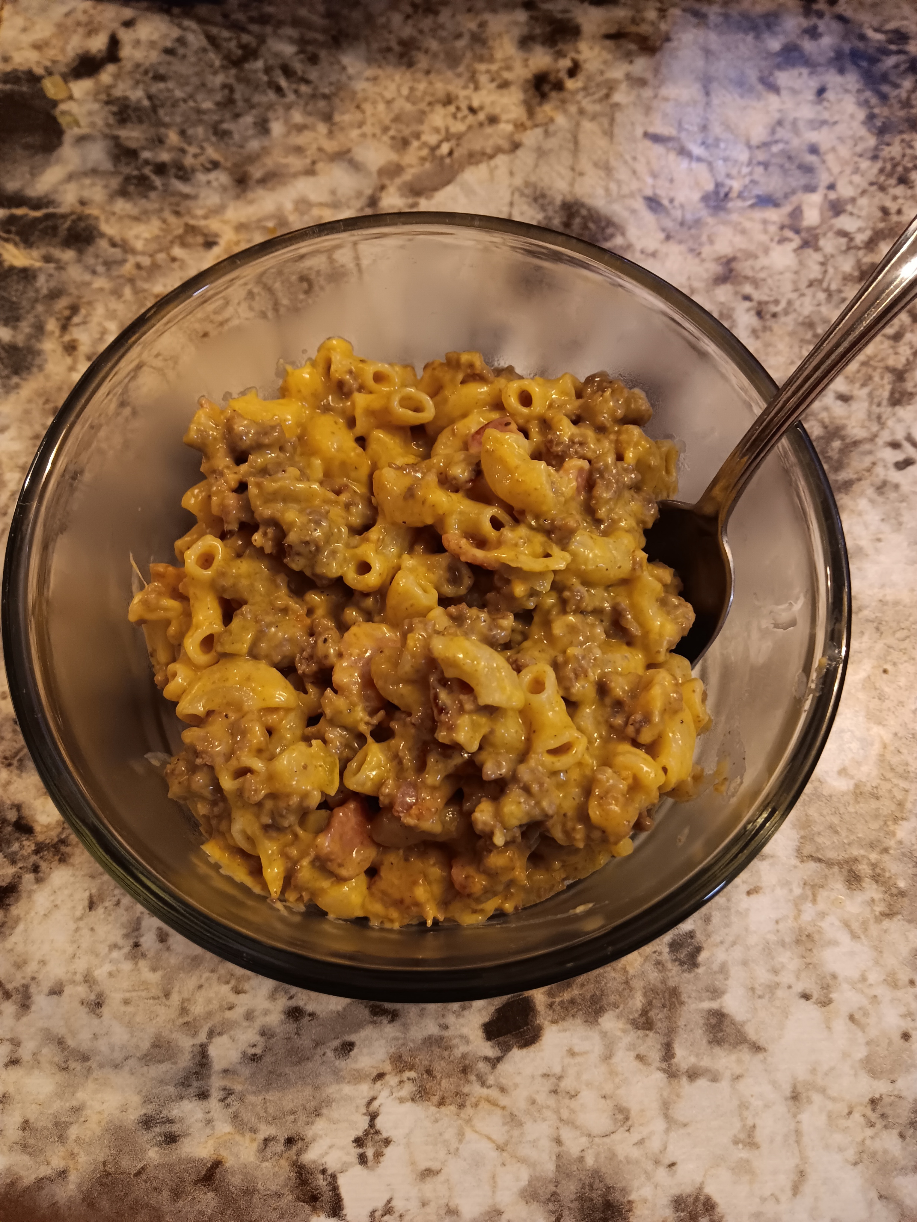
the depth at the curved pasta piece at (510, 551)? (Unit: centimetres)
22.7 centimetres
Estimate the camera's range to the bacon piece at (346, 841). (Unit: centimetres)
23.0 centimetres
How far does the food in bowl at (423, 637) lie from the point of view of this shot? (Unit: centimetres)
22.3 centimetres
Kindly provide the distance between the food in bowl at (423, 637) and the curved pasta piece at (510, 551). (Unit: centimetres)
2.4 centimetres
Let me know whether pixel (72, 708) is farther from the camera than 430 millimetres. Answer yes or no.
no
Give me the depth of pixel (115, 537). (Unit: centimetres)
26.2 centimetres
